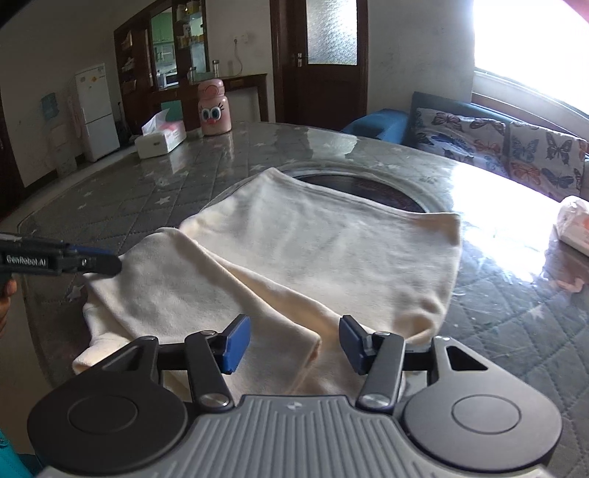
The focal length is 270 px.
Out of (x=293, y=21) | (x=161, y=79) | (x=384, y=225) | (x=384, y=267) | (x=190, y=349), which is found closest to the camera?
(x=190, y=349)

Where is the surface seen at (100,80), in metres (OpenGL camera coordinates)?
(-2.754, 2.492, -2.552)

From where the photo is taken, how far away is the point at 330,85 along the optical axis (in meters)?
2.03

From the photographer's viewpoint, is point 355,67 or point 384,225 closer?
point 384,225

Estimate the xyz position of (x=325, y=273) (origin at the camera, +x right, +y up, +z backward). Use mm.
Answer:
(27, -16, -238)

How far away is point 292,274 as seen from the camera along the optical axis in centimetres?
23.8

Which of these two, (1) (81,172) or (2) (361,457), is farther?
(1) (81,172)

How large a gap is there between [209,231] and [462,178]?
0.43 meters

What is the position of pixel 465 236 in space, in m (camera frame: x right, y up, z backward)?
(0.202, 0.022, -0.278)

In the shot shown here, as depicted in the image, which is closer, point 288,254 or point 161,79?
point 288,254

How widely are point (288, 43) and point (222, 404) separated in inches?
107.74

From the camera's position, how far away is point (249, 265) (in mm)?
248

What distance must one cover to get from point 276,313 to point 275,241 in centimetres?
11.2

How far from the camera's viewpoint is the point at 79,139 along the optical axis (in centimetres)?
292.4

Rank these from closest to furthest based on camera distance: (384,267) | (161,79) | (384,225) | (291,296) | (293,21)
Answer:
(291,296)
(384,267)
(384,225)
(293,21)
(161,79)

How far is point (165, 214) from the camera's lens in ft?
1.10

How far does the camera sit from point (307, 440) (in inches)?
1.68

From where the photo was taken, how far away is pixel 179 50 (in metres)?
2.41

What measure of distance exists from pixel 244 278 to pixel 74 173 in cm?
428.2

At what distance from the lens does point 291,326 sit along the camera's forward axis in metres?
0.17

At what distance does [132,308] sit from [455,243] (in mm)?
308

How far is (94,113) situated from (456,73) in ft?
13.91

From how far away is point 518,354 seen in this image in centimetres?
15.3
